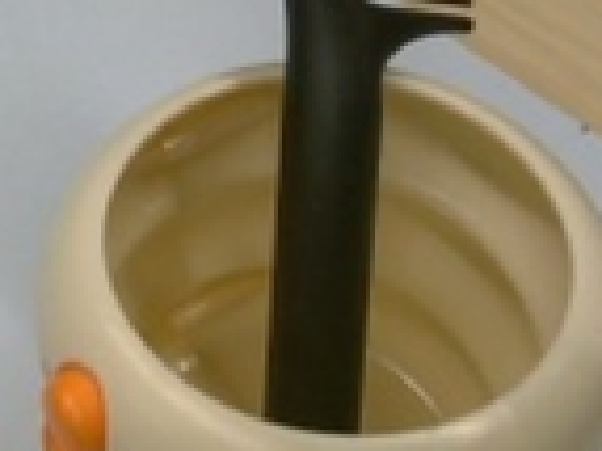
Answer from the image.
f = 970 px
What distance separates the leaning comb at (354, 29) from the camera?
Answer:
The camera is 0.17 m from the leaning comb at (354, 29).
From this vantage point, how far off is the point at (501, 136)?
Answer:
0.19 m.
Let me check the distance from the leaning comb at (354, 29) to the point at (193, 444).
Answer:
0.08 m
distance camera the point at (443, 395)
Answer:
It's about 0.25 m away.
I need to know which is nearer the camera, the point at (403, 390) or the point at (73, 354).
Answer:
The point at (73, 354) is nearer the lens.
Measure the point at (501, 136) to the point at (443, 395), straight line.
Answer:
0.08 m or so.
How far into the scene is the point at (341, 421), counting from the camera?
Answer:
Close to 0.19 m.
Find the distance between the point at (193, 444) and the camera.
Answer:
Looks like 0.14 m.
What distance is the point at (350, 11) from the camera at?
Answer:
Roughly 0.17 m.
